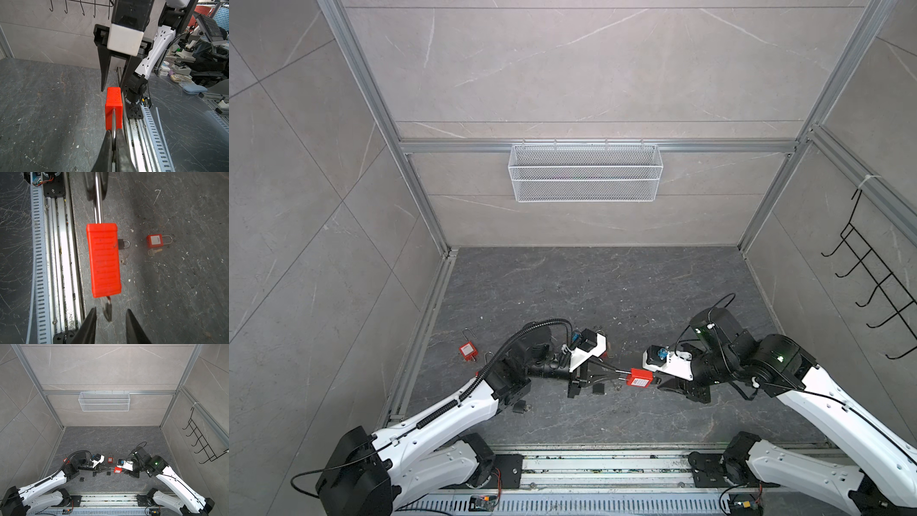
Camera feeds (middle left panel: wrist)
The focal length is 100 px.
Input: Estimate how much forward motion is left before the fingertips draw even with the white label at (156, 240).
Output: 244 mm.
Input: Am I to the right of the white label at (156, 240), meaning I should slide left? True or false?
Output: False.
